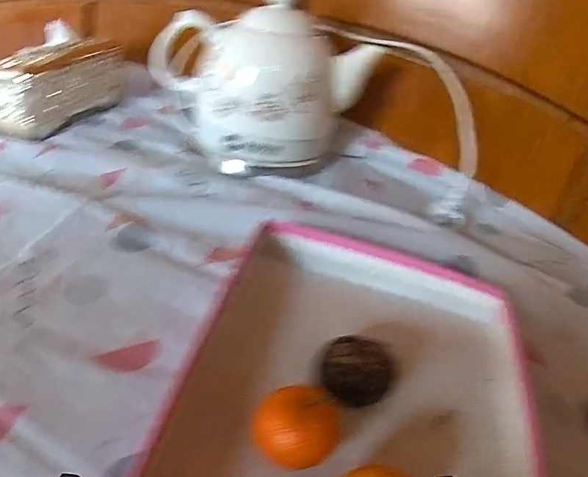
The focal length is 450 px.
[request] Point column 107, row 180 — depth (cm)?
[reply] 41.0 cm
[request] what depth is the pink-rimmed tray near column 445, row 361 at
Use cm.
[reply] 28.0 cm
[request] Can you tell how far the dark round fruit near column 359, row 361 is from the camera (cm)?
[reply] 23.3 cm
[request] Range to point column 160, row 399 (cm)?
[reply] 21.7 cm
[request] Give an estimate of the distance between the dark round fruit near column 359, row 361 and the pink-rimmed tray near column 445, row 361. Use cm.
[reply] 8.2 cm
